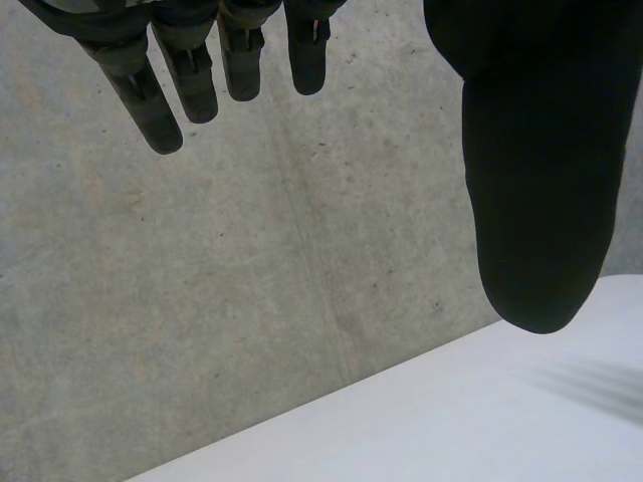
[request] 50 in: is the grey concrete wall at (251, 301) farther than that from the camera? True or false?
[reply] false
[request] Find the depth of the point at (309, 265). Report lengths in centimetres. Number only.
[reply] 69.1
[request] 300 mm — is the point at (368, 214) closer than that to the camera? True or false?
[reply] false
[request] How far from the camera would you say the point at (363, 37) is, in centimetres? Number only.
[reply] 73.9
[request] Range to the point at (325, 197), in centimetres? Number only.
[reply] 70.4
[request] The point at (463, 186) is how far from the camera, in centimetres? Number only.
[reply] 79.2
